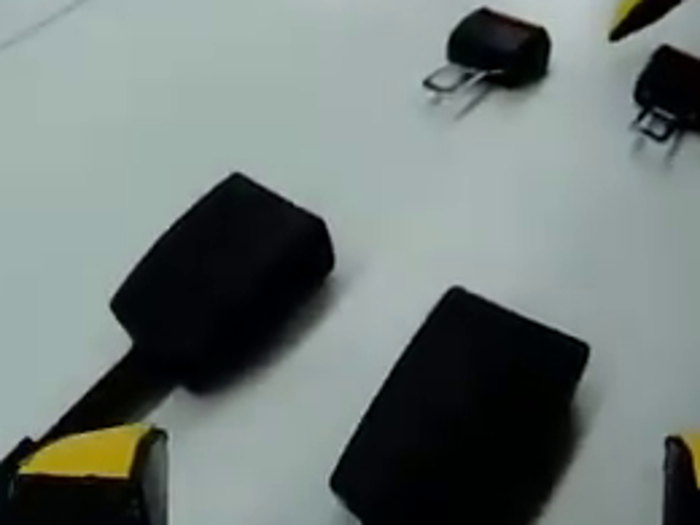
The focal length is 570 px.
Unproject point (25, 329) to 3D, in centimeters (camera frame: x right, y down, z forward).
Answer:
(-13.3, 3.3, 20.7)

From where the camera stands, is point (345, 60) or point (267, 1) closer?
point (345, 60)

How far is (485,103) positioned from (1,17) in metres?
0.461

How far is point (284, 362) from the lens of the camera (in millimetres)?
196

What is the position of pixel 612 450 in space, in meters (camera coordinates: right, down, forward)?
(0.081, 0.064, 0.163)

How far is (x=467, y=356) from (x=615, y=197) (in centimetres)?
12.7

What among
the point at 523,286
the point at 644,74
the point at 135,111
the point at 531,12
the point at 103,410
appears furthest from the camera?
the point at 531,12

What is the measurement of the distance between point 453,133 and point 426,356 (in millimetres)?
146

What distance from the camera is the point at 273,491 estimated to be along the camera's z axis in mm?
166

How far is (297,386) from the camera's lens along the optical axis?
190mm

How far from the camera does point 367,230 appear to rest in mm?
234

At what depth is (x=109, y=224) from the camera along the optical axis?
24.5 centimetres

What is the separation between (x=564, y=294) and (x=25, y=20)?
487mm

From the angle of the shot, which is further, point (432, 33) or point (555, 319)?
point (432, 33)

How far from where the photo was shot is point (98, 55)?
14.02 inches

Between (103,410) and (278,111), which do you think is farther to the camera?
(278,111)

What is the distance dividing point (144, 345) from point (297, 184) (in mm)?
108

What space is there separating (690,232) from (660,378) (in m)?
0.078

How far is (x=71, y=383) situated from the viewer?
0.629ft

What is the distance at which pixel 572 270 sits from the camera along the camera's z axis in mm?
212

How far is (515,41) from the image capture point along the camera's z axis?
0.931 ft

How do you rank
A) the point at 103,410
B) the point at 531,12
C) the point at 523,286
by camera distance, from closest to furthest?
the point at 103,410 → the point at 523,286 → the point at 531,12

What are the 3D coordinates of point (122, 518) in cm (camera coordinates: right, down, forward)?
(-3.7, 4.2, 8.0)
